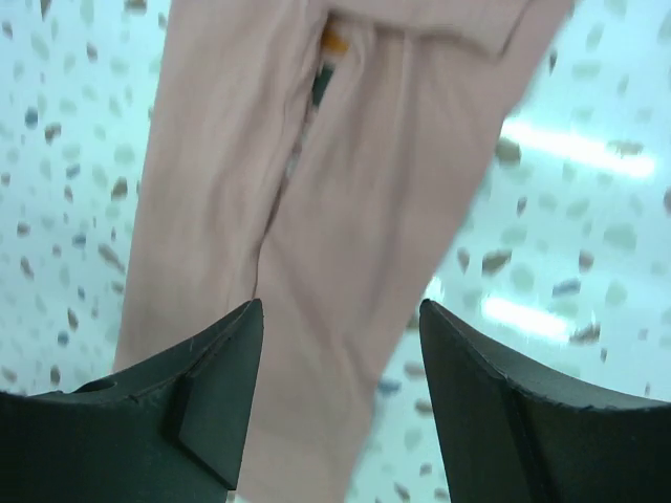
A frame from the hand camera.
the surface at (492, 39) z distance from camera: 23.4 cm
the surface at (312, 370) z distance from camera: 31.9 cm
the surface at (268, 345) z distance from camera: 32.4 cm
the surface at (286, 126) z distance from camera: 27.7 cm
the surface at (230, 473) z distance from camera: 10.6 cm
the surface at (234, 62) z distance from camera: 27.6 cm
